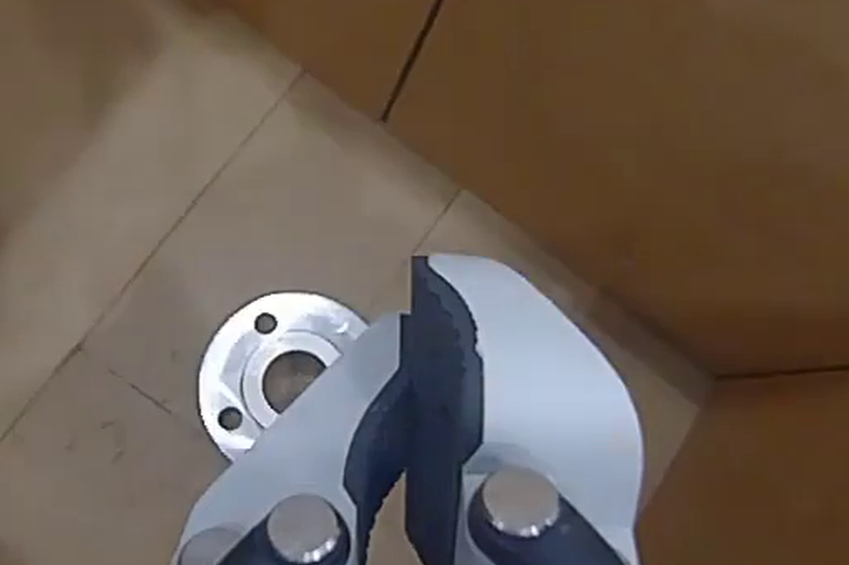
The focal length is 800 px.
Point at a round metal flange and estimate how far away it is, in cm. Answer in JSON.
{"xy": [269, 346], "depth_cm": 24.1}
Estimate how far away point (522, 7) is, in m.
0.17
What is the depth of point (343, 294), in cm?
25.1
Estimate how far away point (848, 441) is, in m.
0.19
